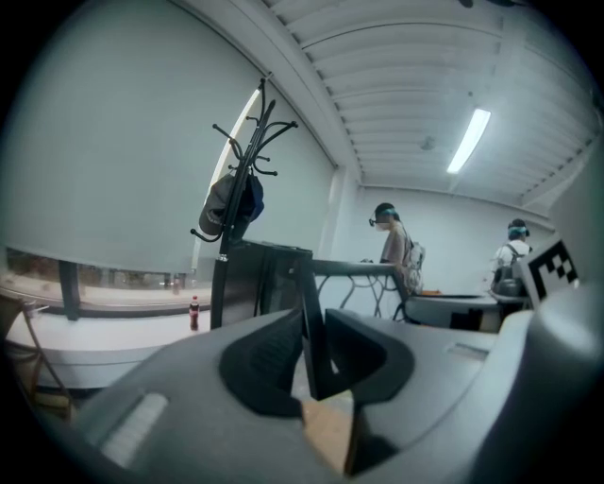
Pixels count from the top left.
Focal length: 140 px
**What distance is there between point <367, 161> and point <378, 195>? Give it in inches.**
Best guess: 30.3 inches.

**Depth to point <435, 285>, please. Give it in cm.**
192.3 centimeters.

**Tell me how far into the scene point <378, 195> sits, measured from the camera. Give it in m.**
Point <378, 195> sits about 2.689 meters away.

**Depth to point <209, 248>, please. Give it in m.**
Maybe 0.847 meters.

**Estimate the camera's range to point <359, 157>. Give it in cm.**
The camera is 222.9 centimeters from point <359, 157>.

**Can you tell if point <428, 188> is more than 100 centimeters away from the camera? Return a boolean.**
True

